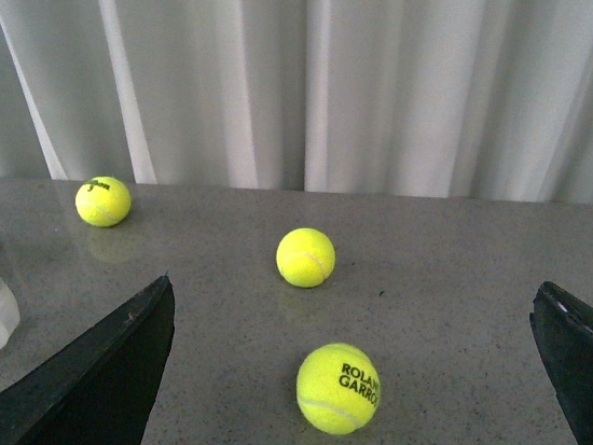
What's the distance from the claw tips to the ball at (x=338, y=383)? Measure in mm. 255
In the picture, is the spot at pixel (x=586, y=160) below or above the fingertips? above
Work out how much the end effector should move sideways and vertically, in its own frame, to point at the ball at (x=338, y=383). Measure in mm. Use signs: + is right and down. (12, 216)
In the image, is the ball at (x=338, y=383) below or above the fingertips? below
